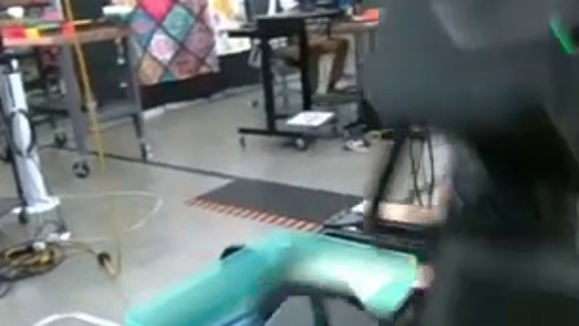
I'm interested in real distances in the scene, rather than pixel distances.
Prompt: What's the distance between point 473,69 and point 184,127?
Response: 5.37 meters

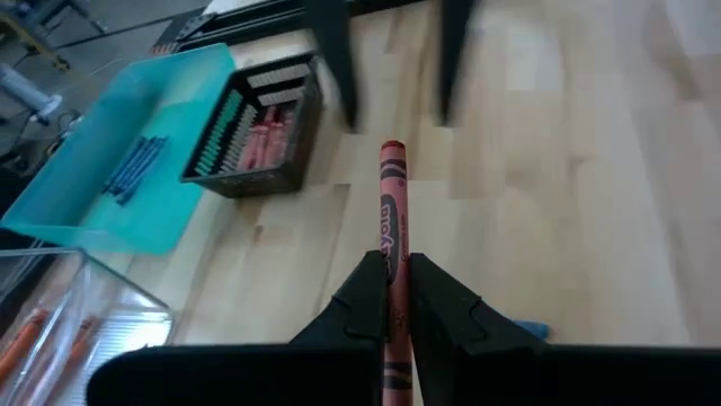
Prompt: What's the distance between point 673,319 and point 108,58?
Response: 4.05 meters

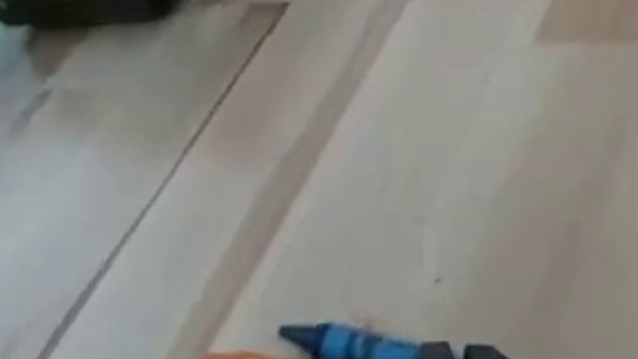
Prompt: What's the distance between point 145,251 and point 297,300?
Response: 0.05 meters

